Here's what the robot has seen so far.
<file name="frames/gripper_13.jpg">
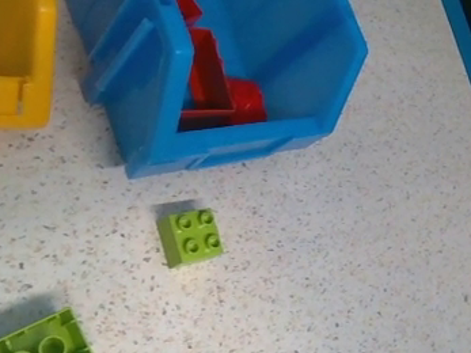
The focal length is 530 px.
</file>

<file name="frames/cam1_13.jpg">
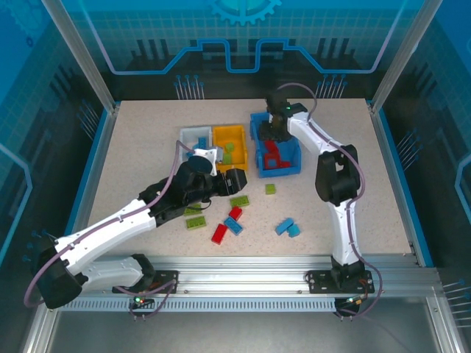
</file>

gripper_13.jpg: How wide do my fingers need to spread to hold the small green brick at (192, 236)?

approximately 37 millimeters

